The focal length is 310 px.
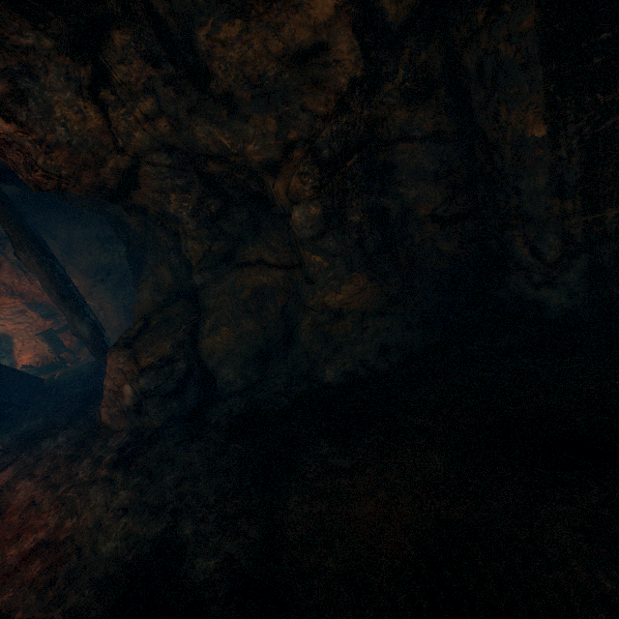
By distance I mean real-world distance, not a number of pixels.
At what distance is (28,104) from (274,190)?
8.55ft

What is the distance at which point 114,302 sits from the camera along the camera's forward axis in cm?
996

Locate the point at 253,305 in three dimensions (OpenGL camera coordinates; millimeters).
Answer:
(-837, 66, -4660)

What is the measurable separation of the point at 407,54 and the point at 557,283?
292cm

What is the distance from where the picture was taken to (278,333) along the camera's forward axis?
4688mm

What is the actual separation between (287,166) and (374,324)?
82.7 inches

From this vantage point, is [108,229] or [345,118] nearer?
[345,118]

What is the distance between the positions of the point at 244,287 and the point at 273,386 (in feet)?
4.97

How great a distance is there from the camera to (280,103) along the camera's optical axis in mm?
3270

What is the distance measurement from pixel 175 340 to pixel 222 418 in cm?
130

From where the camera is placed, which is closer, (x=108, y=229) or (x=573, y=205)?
(x=573, y=205)

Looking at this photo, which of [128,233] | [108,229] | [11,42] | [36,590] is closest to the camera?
[36,590]

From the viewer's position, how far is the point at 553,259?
317 cm

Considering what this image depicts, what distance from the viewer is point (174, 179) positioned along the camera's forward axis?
423 cm

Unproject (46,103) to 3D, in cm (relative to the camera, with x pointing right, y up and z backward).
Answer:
(-275, 216, -324)

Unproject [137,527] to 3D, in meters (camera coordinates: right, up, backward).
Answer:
(-1.61, -2.05, -2.90)

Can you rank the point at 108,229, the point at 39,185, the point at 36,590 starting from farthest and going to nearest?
the point at 108,229
the point at 39,185
the point at 36,590

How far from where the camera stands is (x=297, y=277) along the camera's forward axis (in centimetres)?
429

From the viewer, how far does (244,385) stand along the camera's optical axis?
447cm

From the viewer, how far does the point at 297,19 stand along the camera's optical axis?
9.92 feet

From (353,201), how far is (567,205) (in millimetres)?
2134

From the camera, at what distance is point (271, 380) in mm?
4363

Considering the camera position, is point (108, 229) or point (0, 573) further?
point (108, 229)
